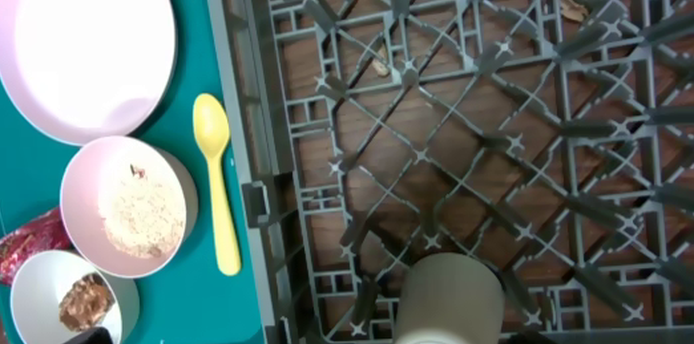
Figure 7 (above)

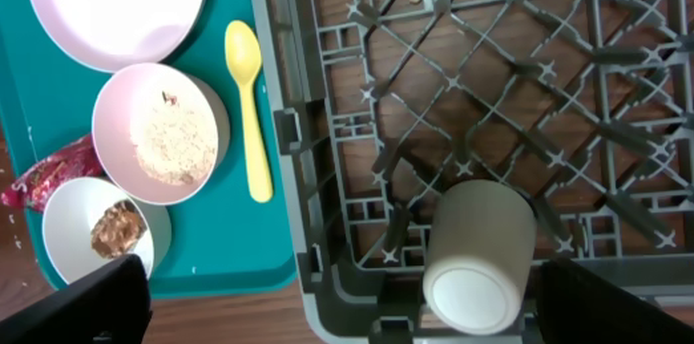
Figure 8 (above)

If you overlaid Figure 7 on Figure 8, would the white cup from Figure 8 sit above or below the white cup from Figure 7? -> Above.
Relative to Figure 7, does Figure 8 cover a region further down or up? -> Down.
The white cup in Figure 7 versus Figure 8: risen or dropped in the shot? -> Dropped.
